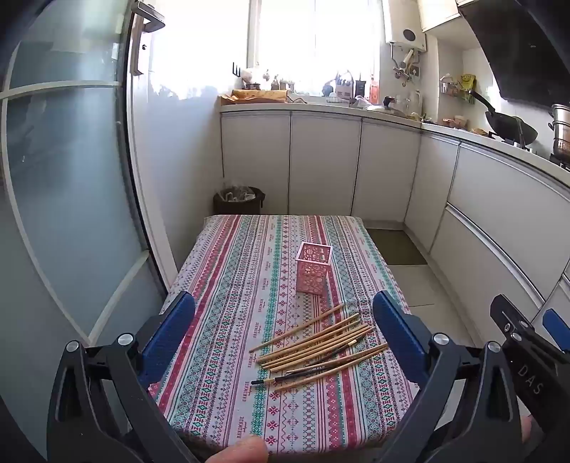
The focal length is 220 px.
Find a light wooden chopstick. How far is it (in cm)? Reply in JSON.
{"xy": [325, 314], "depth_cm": 45.4}
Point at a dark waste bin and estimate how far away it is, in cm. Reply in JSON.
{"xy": [252, 206], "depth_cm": 110.3}
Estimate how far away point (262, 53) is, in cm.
137.5
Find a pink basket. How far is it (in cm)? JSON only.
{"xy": [313, 279], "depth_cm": 49.1}
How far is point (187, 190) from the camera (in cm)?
81.5
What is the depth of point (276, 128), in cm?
111.6
